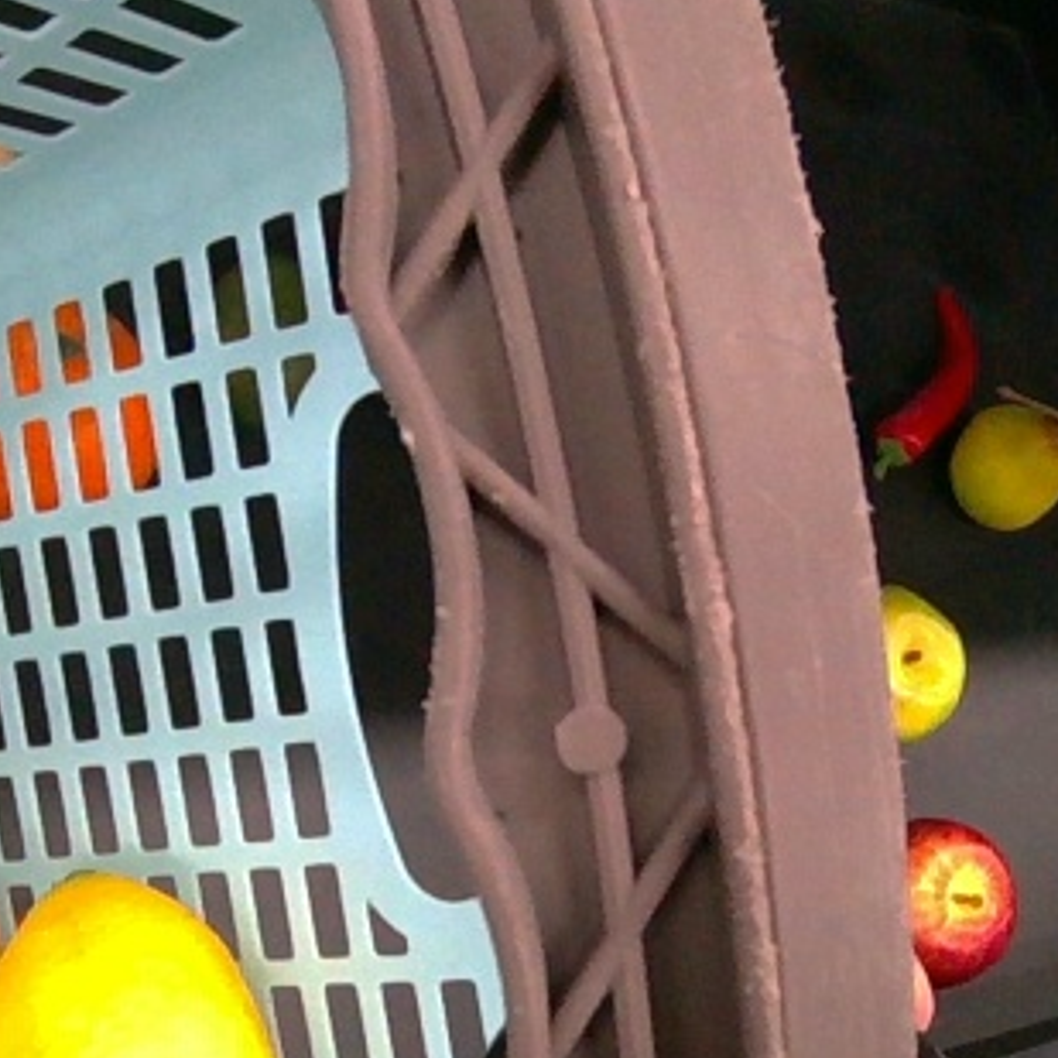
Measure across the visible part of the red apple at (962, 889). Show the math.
True size ≈ 7.3 cm
Opposite edges: (962, 826), (962, 980)
Apparent size = 980 - 826 = 154 px
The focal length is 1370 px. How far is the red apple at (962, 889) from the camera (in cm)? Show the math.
Depth = focal length · true size / apparent size = 1370 · 7.3 / 154 = 64.9 cm
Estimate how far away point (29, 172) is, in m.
0.28
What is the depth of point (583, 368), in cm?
7.0
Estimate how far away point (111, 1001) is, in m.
0.27
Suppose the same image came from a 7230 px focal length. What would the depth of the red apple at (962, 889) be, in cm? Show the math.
Depth = focal length · true size / apparent size = 7230 · 7.3 / 154 = 342.7 cm
